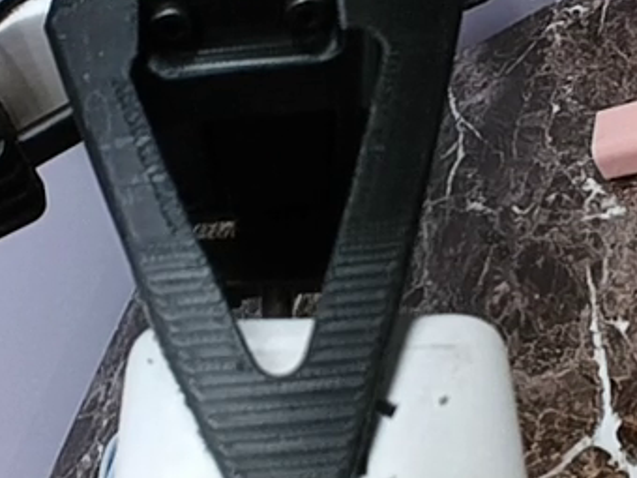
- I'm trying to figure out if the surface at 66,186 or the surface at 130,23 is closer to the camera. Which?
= surface at 130,23
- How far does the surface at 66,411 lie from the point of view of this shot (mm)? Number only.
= 710
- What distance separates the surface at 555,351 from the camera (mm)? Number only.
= 313
